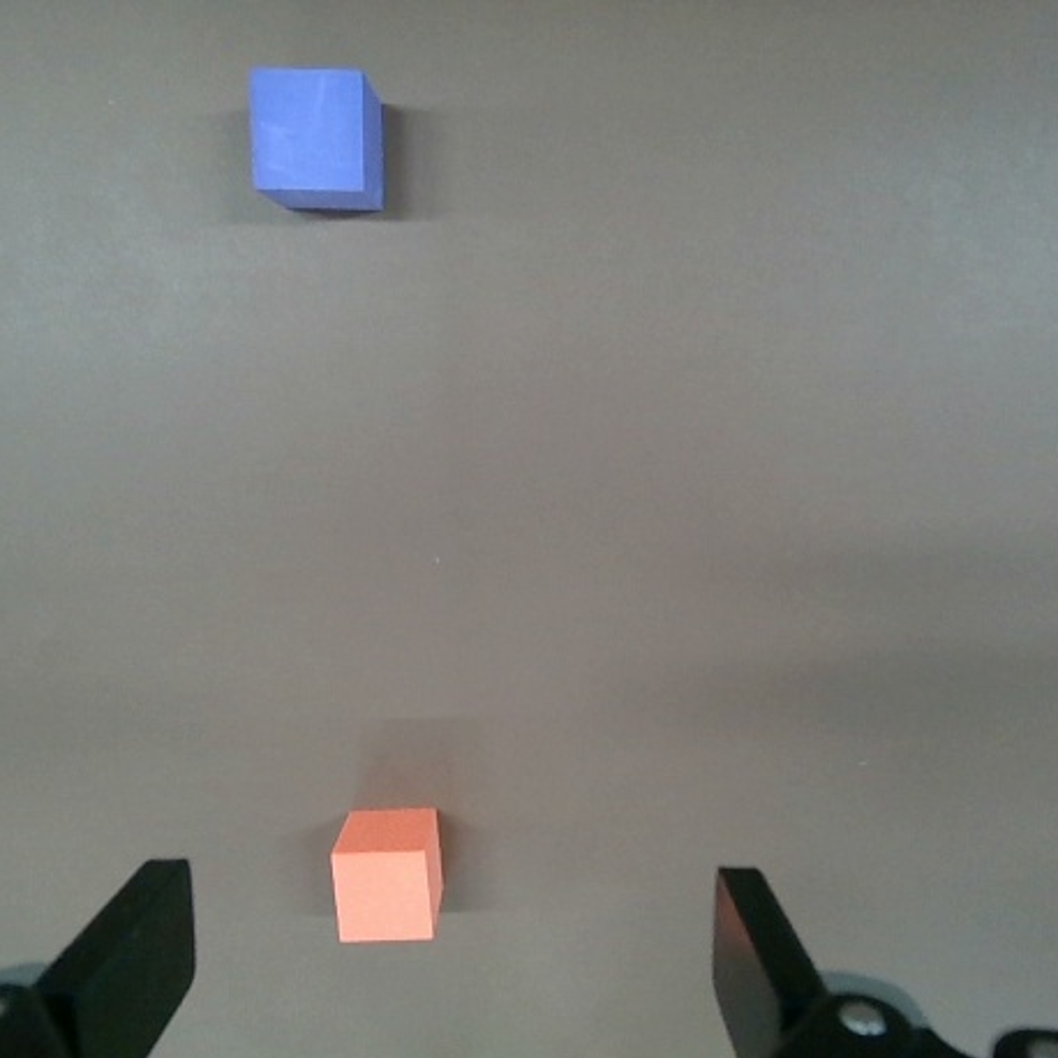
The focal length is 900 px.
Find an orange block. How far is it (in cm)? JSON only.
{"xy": [389, 874], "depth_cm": 56.5}
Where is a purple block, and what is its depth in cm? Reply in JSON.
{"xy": [319, 139], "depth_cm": 47.1}
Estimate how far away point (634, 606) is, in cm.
58.4
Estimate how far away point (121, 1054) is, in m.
0.12
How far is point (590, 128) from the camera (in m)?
0.52
